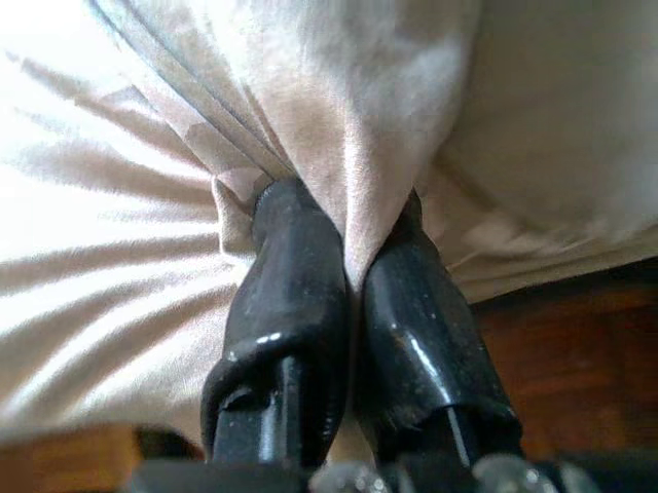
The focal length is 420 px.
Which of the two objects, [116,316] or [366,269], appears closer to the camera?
[366,269]

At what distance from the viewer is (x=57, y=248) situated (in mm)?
101

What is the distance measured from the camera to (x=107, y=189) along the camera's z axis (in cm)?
10.3

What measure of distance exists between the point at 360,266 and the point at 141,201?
2.65 inches

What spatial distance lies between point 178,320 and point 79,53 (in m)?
0.07

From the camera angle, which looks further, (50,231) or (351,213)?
(50,231)

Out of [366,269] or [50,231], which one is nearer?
[366,269]

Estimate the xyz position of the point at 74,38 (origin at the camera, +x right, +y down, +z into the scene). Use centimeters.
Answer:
(-5.5, -4.4, 8.9)

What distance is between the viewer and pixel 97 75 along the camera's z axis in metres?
0.09

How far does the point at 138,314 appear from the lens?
10.1 cm

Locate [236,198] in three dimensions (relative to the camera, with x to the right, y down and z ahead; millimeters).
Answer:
(-20, -9, 91)

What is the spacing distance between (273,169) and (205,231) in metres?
0.03

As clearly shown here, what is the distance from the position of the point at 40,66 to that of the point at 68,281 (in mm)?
51

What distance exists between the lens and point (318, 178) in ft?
0.22

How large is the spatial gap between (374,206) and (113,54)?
69mm

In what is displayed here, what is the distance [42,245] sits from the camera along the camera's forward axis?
0.10 meters

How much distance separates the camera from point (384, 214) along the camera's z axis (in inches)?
2.41

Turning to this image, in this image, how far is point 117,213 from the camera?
0.10m

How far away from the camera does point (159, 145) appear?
9.6 centimetres

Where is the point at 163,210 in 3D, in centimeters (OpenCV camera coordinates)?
(-4.1, -0.8, 10.2)

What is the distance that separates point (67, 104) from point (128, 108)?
0.02 metres
